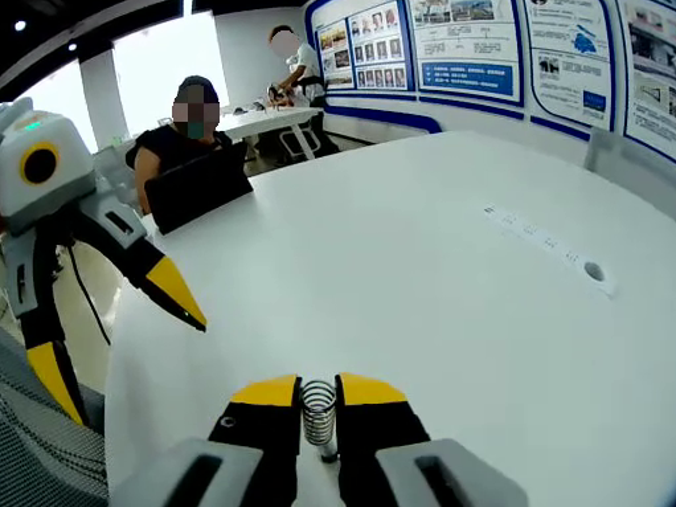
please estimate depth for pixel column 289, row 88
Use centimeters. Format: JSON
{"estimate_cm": 226.3}
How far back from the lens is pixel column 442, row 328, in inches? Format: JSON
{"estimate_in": 9.8}
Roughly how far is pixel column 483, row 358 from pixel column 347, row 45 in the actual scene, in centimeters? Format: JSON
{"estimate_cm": 402.7}
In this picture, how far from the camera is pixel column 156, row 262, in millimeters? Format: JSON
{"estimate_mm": 140}
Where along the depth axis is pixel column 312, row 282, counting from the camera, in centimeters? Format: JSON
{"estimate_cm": 32.6}
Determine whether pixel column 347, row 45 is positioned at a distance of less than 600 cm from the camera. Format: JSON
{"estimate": true}
